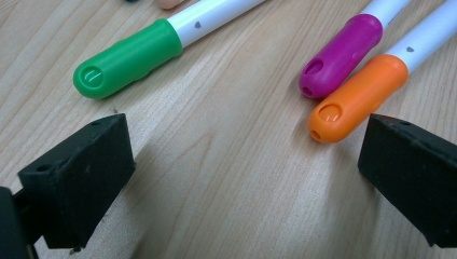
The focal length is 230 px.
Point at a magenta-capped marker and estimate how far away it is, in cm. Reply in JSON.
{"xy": [338, 55], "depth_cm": 9.7}
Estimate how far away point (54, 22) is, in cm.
12.4
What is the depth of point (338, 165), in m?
0.10
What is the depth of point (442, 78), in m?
0.11
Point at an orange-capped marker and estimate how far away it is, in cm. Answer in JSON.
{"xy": [357, 97], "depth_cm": 8.9}
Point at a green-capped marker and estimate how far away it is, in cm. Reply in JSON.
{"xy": [129, 56], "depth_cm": 9.8}
